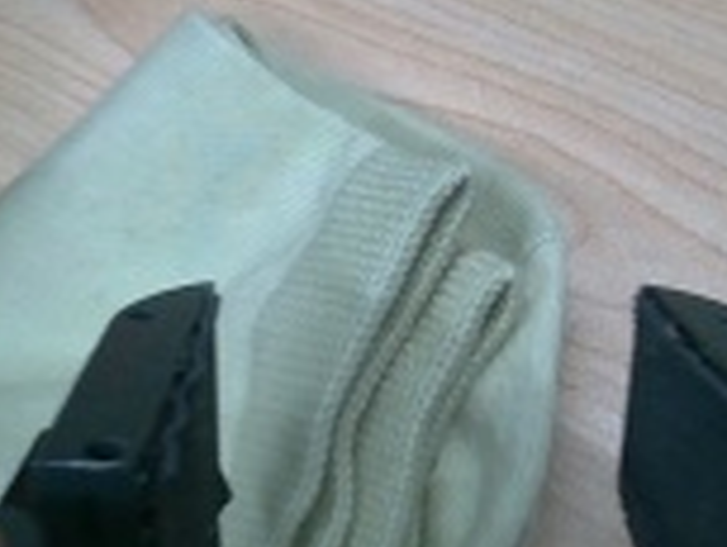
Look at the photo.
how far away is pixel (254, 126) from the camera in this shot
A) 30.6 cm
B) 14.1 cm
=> B)
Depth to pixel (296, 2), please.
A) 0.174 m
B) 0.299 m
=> A)
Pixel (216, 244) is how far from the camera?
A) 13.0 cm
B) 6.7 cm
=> A)
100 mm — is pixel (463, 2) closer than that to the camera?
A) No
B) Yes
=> A)
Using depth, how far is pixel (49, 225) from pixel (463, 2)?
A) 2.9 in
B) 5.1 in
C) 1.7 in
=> A)
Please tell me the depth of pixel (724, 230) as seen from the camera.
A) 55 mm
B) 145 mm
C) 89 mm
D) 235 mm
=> B)
